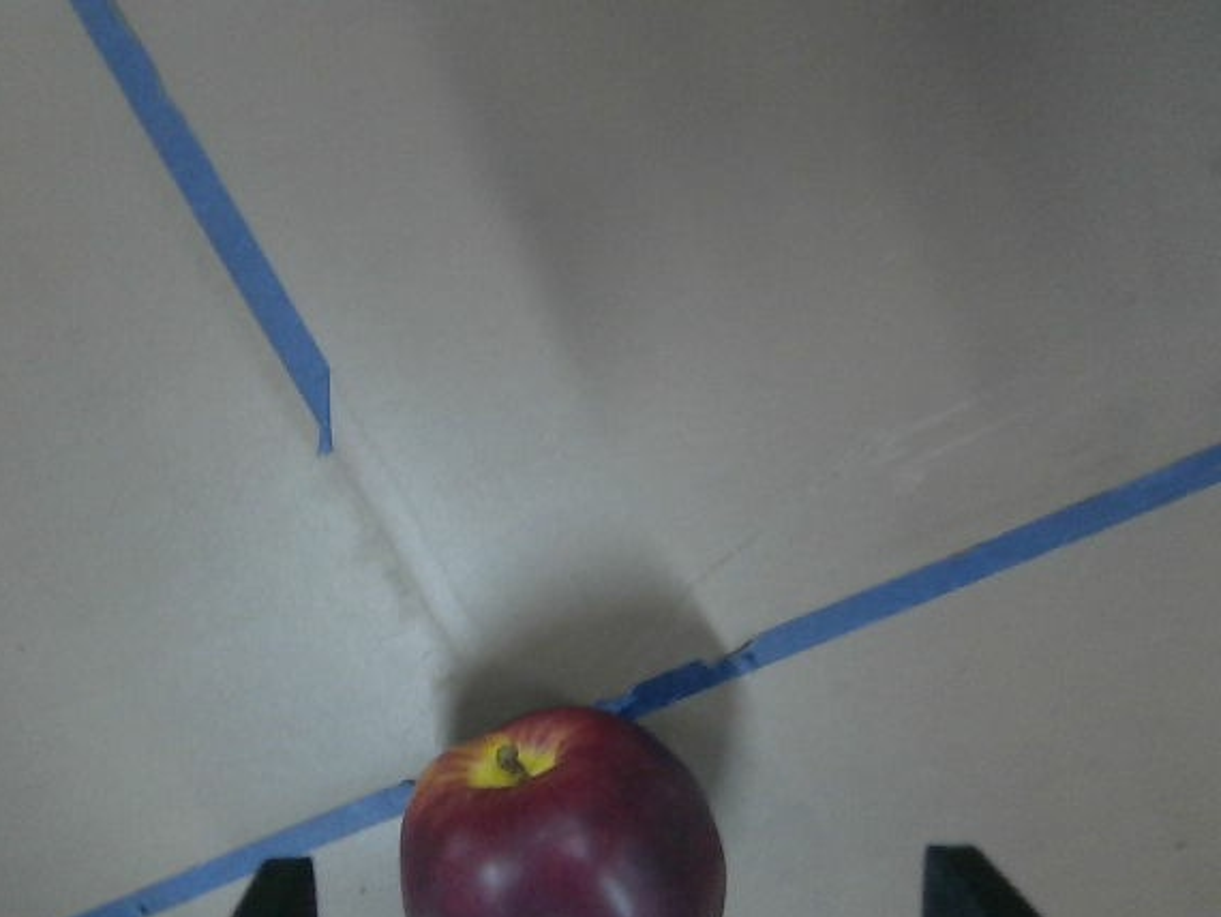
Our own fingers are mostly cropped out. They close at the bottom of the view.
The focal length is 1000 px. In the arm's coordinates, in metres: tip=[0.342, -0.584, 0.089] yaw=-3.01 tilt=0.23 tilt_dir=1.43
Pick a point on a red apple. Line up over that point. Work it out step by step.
Red apple: pixel (562, 845)
Spot straight below the gripper: (612, 629)
Gap right in the image ≈ -0.010 m
Gap up in the image ≈ -0.024 m
Image right, in the arm's axes = (cos(yaw), sin(yaw)) = (cos(-3.01), sin(-3.01)) = (-0.991, -0.131)
Image up, in the arm's axes = (-sin(yaw), cos(yaw)) = (0.131, -0.991)
Move = gap right × image right + gap up × image up = -0.010 × (-0.991, -0.131) + (-0.024) × (0.131, -0.991) = (0.007, 0.025) m
Goal = tip + move = (0.342, -0.584) + (0.007, 0.025) = (0.349, -0.559) m
Length of the move = √(0.007² + 0.025²) = 0.026 m
Already lined up (within 0.02 m)? 0.026 ≥ 0.02, so no
